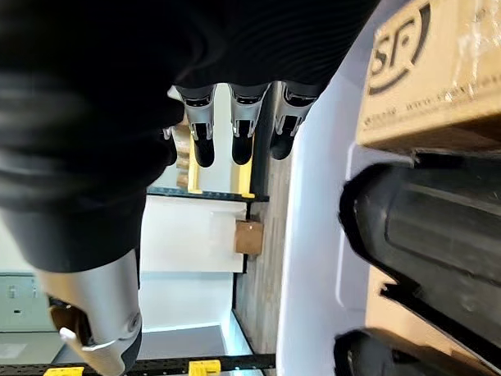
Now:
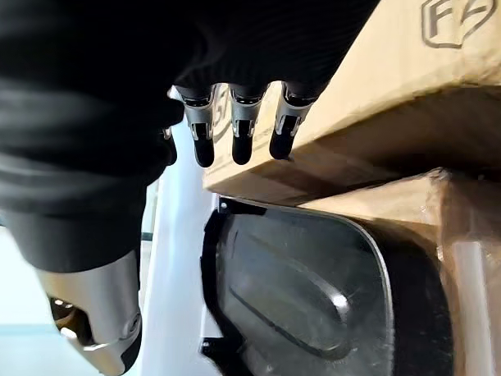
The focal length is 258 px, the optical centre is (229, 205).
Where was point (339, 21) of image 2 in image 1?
on the gripper
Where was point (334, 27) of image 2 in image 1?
on the gripper
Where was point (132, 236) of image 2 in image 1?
on the gripper
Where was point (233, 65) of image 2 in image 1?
on the gripper
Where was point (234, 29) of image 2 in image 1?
on the gripper
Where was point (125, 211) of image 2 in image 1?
on the gripper
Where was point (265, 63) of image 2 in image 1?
on the gripper
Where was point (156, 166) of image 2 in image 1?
on the gripper
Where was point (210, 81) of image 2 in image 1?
on the gripper
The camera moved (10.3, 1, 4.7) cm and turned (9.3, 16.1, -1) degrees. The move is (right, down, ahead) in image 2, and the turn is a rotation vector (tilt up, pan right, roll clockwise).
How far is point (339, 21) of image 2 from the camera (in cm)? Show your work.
In image 1: it moves with the camera, so can't triangulate
Depth ≈ 6.2 cm
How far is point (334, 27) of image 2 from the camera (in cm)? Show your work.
In image 1: it moves with the camera, so can't triangulate
Depth ≈ 6.3 cm
